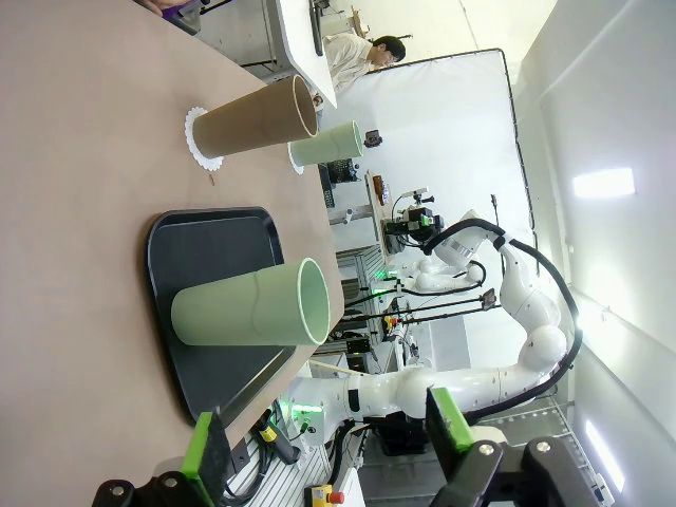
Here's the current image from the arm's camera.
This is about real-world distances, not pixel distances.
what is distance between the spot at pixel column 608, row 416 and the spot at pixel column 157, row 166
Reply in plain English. 13.2 feet
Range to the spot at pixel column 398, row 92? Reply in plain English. The spot at pixel column 398, row 92 sits about 9.9 feet away.
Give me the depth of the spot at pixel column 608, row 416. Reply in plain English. 9.0 feet.
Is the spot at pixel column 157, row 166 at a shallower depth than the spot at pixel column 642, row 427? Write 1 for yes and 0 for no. 1
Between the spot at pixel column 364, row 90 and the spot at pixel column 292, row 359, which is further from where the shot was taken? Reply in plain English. That would be the spot at pixel column 364, row 90.
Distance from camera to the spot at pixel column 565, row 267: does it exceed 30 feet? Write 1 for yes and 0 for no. 0
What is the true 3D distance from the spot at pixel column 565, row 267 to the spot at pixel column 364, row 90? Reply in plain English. 9.0 feet or so.
